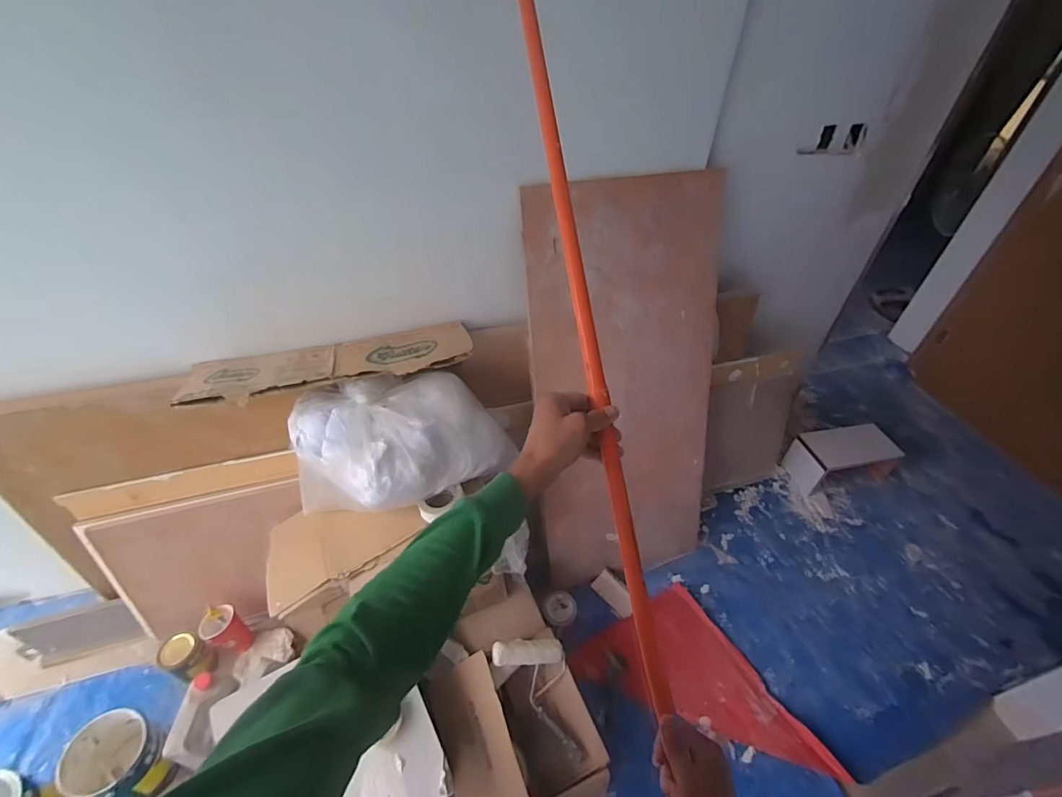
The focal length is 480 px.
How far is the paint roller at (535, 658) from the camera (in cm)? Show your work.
Edge pixels: (552, 637), (575, 765)
Real size ≈ 32.1 cm
Size in pixels = √((575 - 552)² + (765 - 637)²) = 130 px
Depth = focal length × real size / size in pixels = 480 × 32.1 / 130 = 118.5 cm
